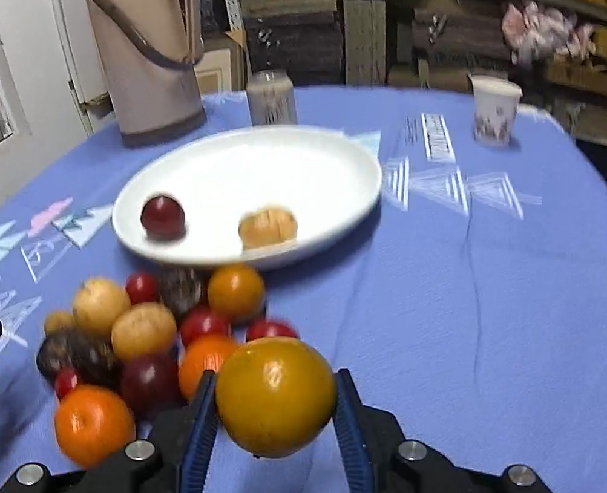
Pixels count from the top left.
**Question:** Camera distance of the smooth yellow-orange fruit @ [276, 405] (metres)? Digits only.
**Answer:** 0.092

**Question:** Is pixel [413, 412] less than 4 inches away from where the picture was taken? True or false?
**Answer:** false

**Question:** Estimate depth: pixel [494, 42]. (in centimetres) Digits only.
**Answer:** 109.3

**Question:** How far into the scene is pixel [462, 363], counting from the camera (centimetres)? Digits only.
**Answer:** 20.5

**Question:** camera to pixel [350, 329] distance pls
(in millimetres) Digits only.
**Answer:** 236

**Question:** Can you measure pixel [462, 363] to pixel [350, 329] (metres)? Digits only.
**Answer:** 0.076

